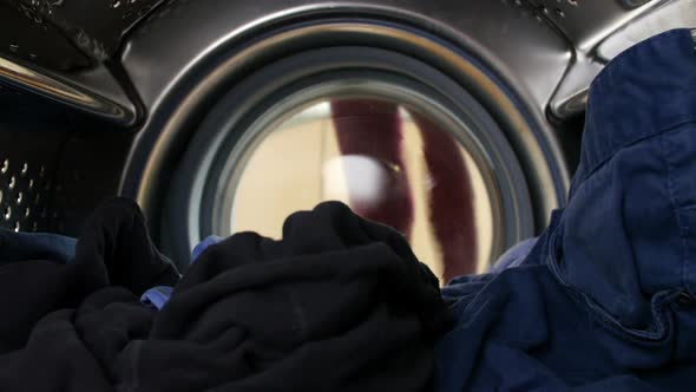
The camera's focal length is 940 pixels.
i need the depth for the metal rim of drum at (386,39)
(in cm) 78.3 centimetres.
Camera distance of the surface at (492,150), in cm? 78.2 centimetres.
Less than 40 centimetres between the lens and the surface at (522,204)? No.
